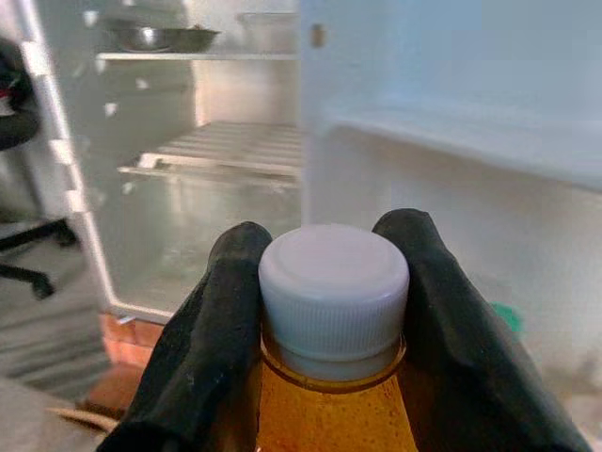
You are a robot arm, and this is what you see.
Query: How far off is the orange bottle at x=330, y=411 from whoever took this picture? Reply in plain English.
Result: I'd estimate 7.2cm.
Query: depth from camera for the white cap at x=332, y=288
Reply in plain English.
Result: 6.4cm.
Query: Need depth of the point at x=311, y=190 from the camera. Reply in plain English.
Result: Approximately 28.4cm.
Query: what depth is the point at x=247, y=232 at
Reply in plain English.
Result: The point at x=247, y=232 sits about 8.7cm away.
Query: How far back from the lens is the point at x=324, y=118? Reply in plain English.
Result: That's 26.2cm.
